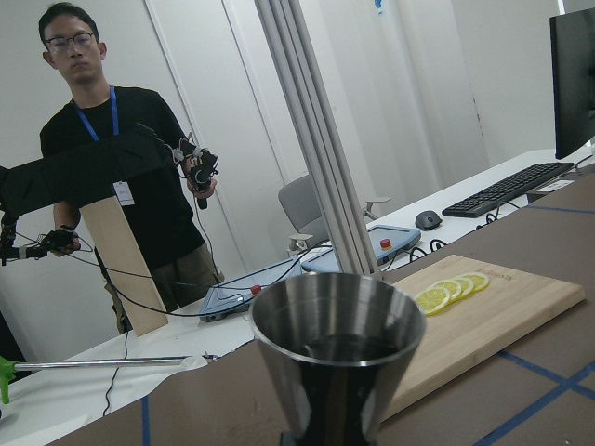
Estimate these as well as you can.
### Need the closer of point (62,144) and point (198,31) to the camera.
point (62,144)

### Pick the nearer of point (21,426) and point (131,46).
point (21,426)

### How far away does point (108,124) sit from the point where this was shot? (in metres) Digits only.
1.44

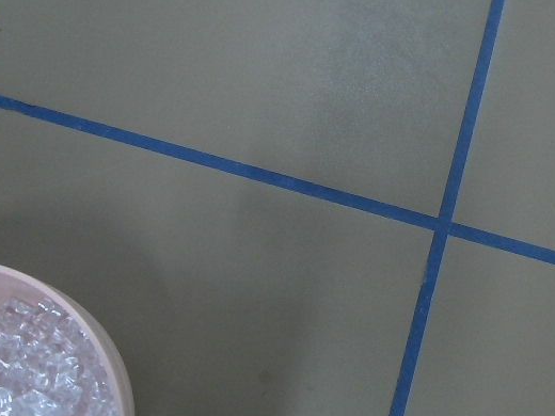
### How far away does point (61,385) sit from the point where this was shot? (in metres) Digits only.
0.32

